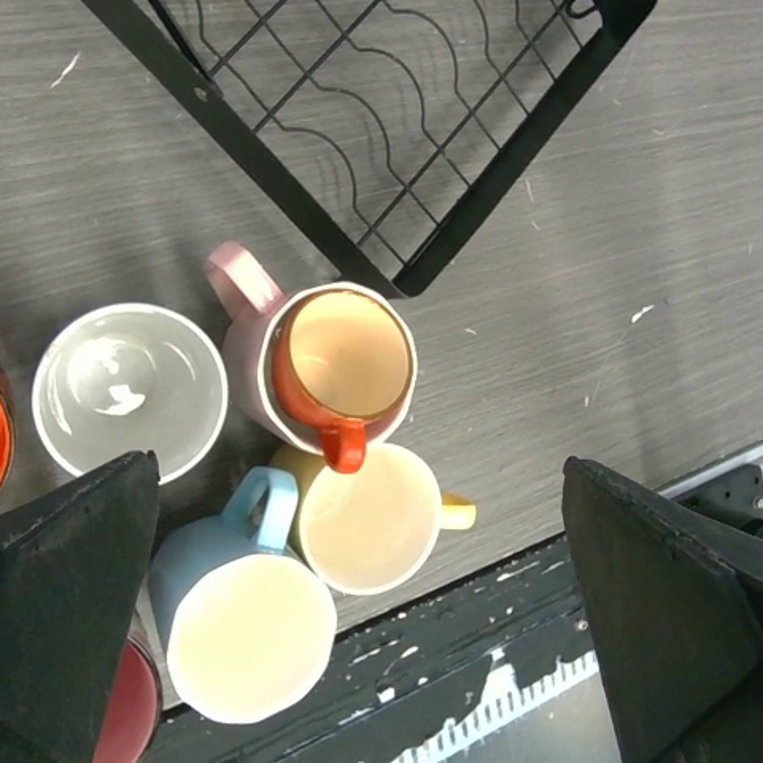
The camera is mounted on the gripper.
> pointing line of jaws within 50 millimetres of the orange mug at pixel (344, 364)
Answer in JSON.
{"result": false}
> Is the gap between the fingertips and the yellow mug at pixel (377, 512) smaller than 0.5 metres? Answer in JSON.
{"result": true}
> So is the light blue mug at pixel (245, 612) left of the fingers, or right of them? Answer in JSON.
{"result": "left"}
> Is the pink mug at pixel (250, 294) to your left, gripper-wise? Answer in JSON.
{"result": true}
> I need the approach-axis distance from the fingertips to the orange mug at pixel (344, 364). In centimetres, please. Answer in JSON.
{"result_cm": 12.8}
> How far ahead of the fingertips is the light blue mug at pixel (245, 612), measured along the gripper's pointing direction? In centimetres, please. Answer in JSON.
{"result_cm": 4.4}
